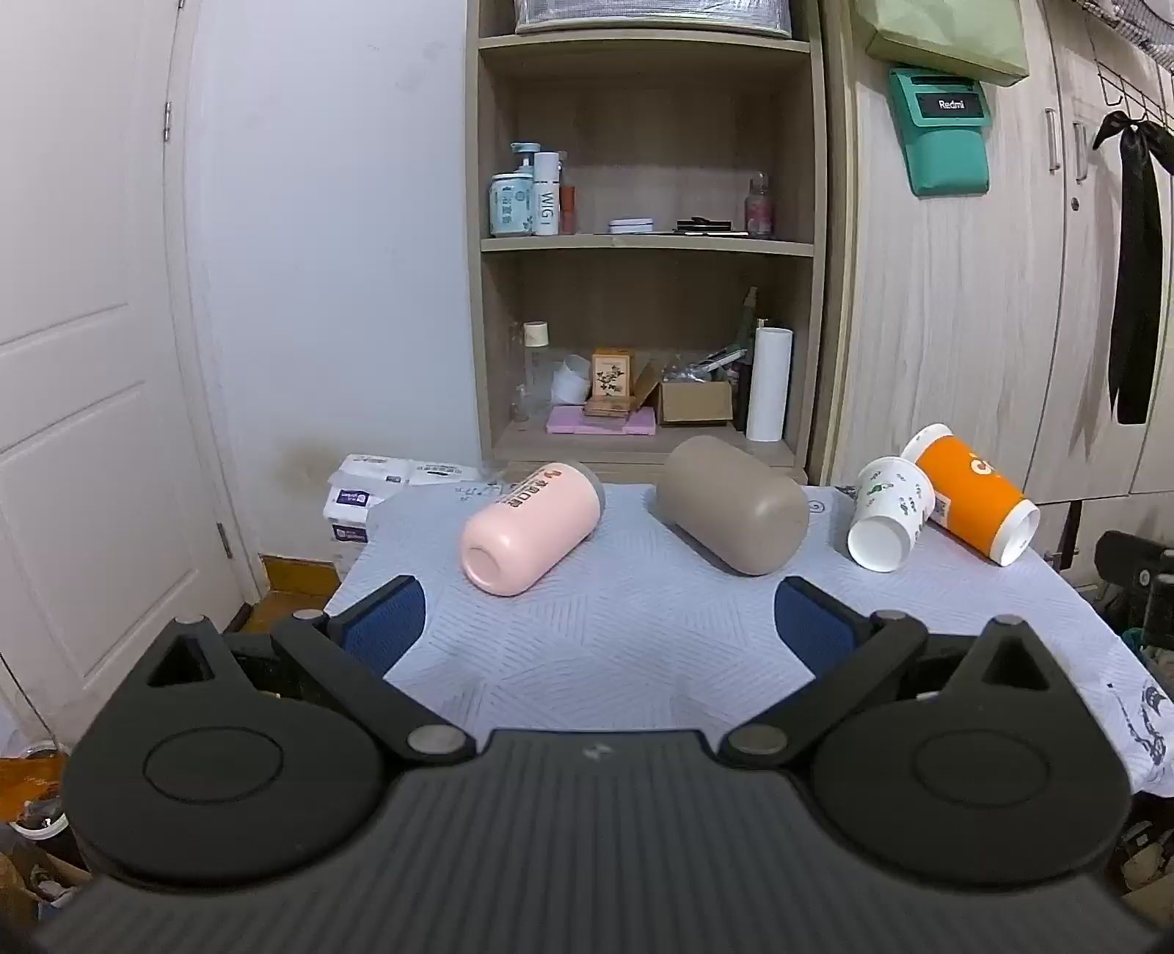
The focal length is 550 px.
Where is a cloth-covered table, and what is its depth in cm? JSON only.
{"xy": [624, 646], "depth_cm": 31.2}
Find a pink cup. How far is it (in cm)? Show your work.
Position in the image: (533, 538)
Edge pixels: (508, 494), (557, 563)
Size in pixels = √((557 − 508)² + (563 − 494)²) = 85 px
Physical size ≈ 5.9 cm
Depth = focal length × physical size ÷ size in pixels = 550 × 5.9 ÷ 85 = 38.2 cm
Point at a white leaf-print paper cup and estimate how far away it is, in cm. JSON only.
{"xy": [890, 512], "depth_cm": 35.6}
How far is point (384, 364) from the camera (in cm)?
113.9
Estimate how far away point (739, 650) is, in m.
0.31
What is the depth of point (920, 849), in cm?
3.8
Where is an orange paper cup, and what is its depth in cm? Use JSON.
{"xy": [973, 500], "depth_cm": 37.8}
